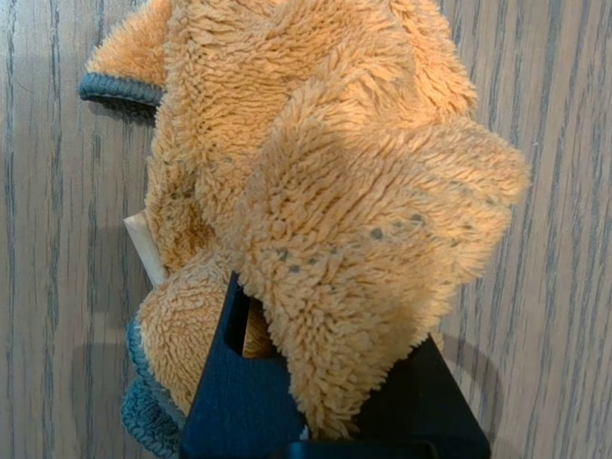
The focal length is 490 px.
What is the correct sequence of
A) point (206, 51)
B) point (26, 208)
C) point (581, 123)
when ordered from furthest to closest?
point (581, 123)
point (26, 208)
point (206, 51)

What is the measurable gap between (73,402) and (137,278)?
0.042m

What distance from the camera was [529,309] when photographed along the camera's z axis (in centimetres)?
16.0

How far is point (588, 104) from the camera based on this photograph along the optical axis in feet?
0.508

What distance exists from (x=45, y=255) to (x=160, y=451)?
2.41 inches

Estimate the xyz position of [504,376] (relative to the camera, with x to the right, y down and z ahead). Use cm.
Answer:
(6.3, 4.7, 16.2)

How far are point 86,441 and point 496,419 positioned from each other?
129 mm

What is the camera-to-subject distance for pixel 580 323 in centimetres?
16.5

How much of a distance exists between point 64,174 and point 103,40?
0.123 feet

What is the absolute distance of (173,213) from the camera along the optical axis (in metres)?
0.118

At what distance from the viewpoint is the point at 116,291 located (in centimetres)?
13.5

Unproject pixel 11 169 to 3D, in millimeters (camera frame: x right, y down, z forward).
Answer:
(-80, -16, 125)

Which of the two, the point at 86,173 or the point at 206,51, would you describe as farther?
the point at 86,173

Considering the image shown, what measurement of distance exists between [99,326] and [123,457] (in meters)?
0.042

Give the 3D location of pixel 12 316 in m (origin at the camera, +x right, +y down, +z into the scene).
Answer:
(-0.083, 0.025, 0.130)

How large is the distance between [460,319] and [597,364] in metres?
0.053

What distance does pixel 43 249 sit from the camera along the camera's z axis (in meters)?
0.129

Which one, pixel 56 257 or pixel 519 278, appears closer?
pixel 56 257

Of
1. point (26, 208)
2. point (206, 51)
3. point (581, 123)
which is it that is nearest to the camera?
point (206, 51)

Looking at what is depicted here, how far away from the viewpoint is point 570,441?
6.71 inches

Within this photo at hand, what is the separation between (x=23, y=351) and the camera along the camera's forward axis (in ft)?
0.435

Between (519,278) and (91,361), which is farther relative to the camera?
(519,278)

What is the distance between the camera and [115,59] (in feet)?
0.373
